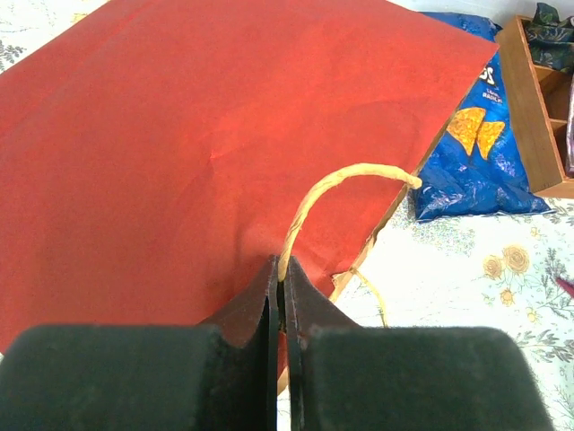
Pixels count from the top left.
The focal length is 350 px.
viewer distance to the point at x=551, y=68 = 476 millimetres
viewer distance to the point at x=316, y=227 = 170 millimetres
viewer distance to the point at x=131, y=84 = 192 millimetres
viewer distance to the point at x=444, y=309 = 382 millimetres
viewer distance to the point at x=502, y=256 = 424 millimetres
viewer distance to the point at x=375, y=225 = 175 millimetres
